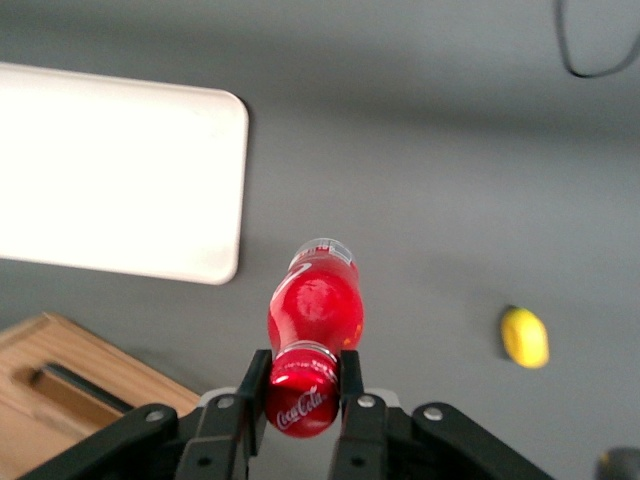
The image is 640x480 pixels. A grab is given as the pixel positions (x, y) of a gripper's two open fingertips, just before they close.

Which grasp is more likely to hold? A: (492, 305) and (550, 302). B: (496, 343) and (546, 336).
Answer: B

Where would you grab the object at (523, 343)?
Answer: [[494, 340], [548, 331]]

